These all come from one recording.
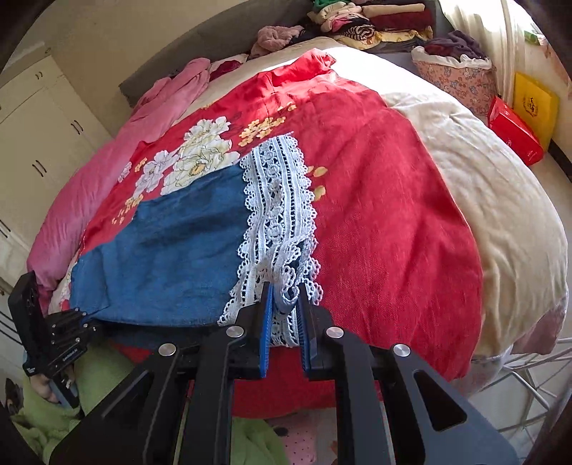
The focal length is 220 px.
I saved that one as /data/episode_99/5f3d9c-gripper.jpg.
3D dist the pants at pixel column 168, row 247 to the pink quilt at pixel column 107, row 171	0.676m
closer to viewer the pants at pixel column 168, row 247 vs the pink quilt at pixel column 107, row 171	The pants
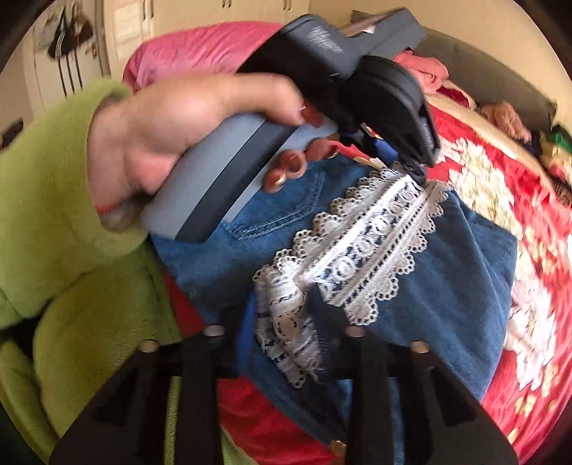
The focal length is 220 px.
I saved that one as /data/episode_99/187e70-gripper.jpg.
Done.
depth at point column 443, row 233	0.127m
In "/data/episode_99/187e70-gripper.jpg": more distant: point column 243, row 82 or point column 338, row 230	Point column 338, row 230
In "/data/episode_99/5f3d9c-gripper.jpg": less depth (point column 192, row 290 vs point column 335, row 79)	Point column 192, row 290
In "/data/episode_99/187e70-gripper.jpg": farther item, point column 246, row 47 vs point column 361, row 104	Point column 246, row 47
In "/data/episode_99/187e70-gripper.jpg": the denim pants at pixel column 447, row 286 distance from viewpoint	0.108m
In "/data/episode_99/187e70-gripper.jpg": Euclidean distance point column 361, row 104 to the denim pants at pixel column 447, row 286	0.119m
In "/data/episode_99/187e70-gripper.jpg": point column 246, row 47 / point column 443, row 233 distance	0.578m
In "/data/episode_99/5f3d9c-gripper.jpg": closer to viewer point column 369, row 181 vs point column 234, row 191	Point column 369, row 181
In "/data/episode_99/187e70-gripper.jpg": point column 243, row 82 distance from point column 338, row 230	0.098m
